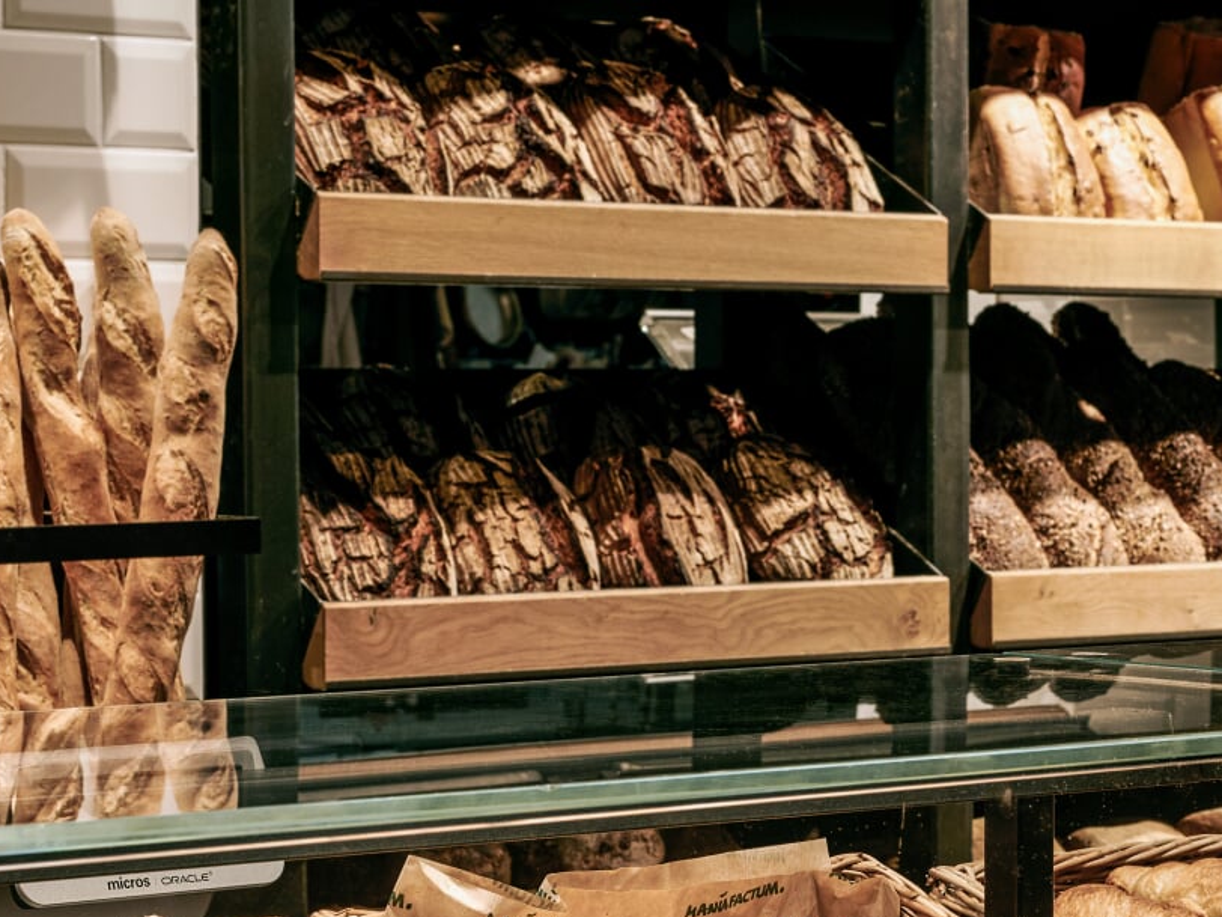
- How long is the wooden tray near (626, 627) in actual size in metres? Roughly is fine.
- 0.5 meters
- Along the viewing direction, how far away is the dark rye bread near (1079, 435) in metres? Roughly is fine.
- 2.7 meters
